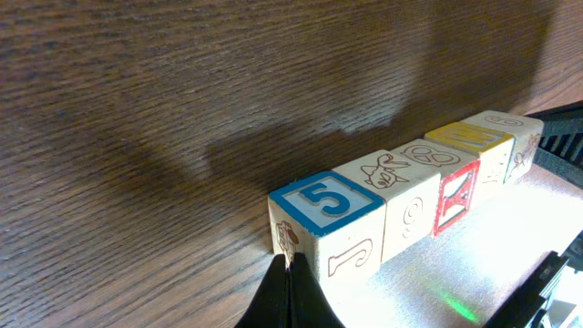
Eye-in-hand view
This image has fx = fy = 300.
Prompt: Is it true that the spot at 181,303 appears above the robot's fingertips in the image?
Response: No

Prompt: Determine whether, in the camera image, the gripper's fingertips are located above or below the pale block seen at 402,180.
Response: Below

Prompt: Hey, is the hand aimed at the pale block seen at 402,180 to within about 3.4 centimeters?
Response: No

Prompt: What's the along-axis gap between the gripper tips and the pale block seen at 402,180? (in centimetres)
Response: Roughly 2.3 centimeters

